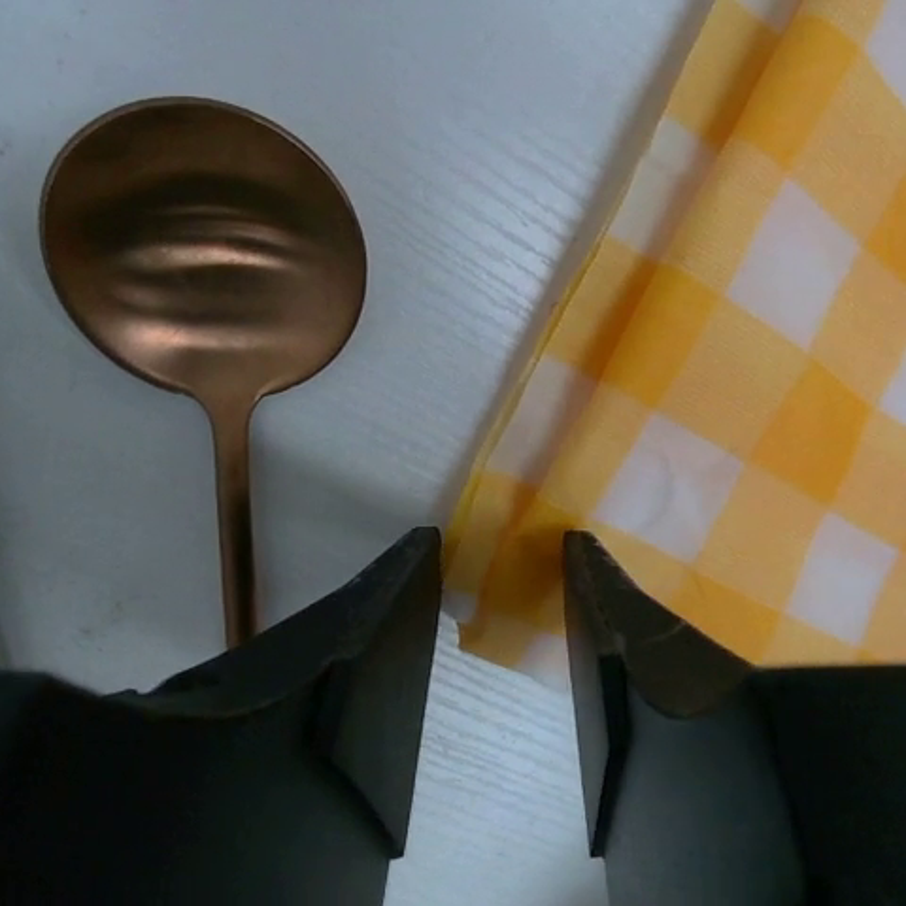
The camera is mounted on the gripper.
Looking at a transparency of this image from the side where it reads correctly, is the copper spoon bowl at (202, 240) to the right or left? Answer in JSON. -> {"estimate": "left"}
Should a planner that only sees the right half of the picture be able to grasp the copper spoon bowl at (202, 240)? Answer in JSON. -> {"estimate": "no"}
